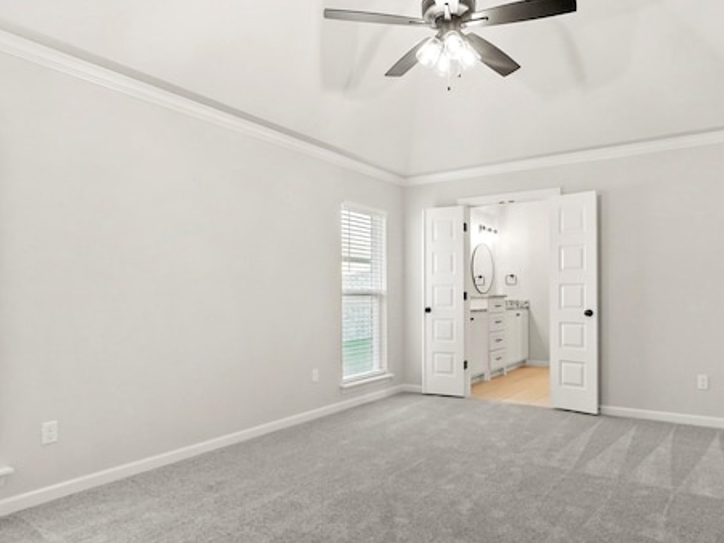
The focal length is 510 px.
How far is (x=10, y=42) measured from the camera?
303 centimetres

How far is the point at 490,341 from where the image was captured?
661cm

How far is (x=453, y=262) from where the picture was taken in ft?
18.5

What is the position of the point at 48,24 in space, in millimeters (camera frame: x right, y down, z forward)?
(-1646, -1309, 2976)

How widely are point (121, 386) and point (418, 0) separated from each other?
3261 mm

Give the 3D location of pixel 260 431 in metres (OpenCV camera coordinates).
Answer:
(-0.81, 1.32, 4.28)

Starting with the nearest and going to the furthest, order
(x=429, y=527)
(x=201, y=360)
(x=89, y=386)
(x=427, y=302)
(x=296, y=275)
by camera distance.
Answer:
(x=429, y=527) → (x=89, y=386) → (x=201, y=360) → (x=296, y=275) → (x=427, y=302)

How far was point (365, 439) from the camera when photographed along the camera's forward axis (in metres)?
4.03

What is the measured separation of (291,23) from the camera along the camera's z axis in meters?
3.58

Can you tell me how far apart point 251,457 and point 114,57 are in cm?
272

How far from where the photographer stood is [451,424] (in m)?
4.38

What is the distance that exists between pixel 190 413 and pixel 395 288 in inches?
109

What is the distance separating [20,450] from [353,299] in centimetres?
308

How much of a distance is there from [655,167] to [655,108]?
62 cm

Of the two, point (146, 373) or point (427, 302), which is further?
point (427, 302)

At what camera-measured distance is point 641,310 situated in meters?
4.46

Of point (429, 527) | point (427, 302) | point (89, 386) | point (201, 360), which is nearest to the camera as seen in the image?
point (429, 527)

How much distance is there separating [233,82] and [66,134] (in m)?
1.12

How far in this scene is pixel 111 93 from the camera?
348 centimetres

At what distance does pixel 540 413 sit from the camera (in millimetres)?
4644

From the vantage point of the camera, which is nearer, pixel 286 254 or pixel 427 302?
pixel 286 254

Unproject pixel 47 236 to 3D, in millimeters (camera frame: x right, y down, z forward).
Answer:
(-1772, -192, 3150)
